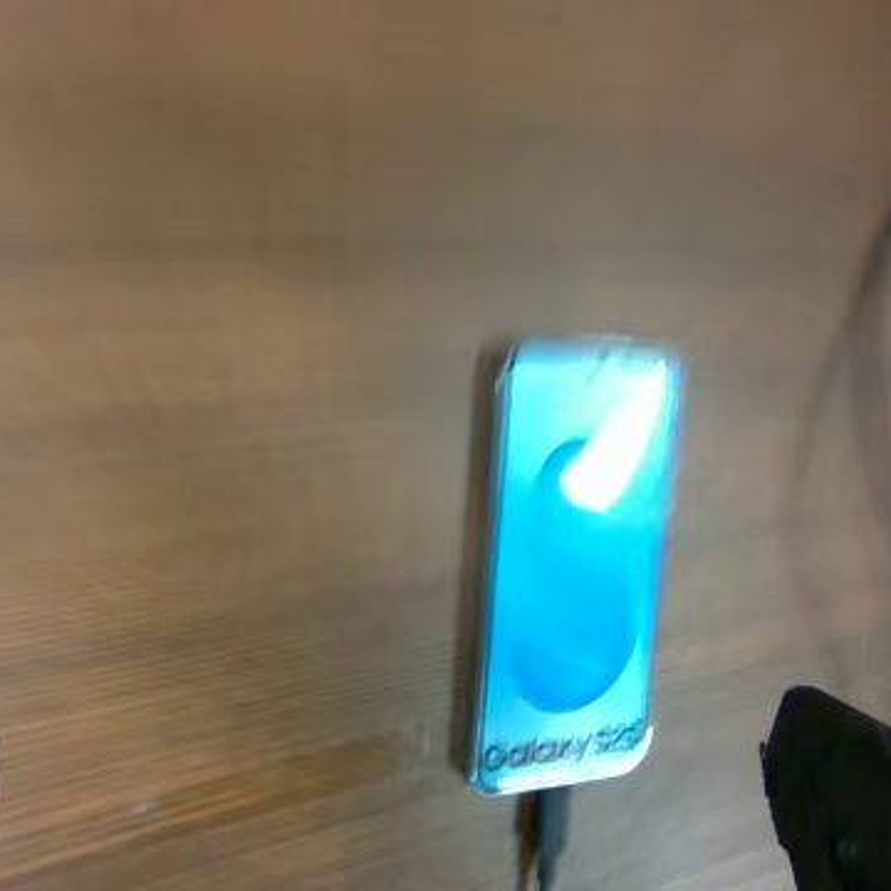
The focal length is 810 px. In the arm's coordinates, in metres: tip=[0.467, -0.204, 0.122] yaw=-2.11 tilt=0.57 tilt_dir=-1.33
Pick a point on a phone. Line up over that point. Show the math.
Phone: pixel (585, 392)
Spot straight below the gripper: (175, 538)
Gap right in the image ≈ 0.130 m
Gap up in the image ≈ 0.042 m
Image right, in the arm's axes = (cos(yaw), sin(yaw)) = (cos(-2.11), sin(-2.11)) = (-0.513, -0.858)
Image up, in the arm's axes = (-sin(yaw), cos(yaw)) = (0.858, -0.513)
Move = gap right × image right + gap up × image up = 0.130 × (-0.513, -0.858) + 0.042 × (0.858, -0.513) = (-0.031, -0.133) m
Target = tip + move = (0.467, -0.204) + (-0.031, -0.133) = (0.436, -0.337) m
Distance to move = √((-0.031)² + (-0.133)²) = 0.137 m
Lined up before the move (within 0.02 m)? 0.137 ≥ 0.02, so no
